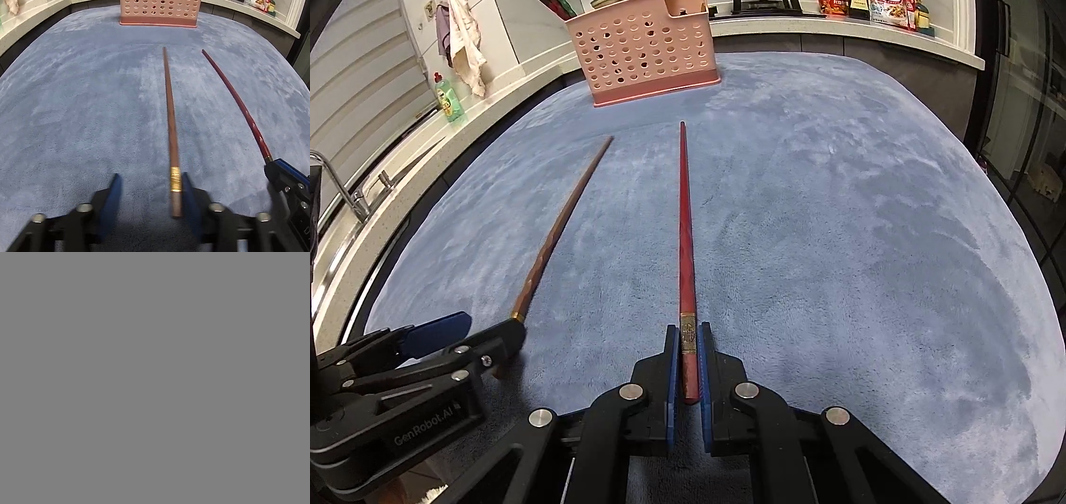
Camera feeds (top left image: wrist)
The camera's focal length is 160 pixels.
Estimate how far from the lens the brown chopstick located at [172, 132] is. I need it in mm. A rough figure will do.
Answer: 150 mm
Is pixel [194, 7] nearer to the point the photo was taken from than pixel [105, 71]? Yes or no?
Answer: no
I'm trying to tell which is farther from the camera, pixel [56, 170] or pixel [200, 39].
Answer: pixel [200, 39]
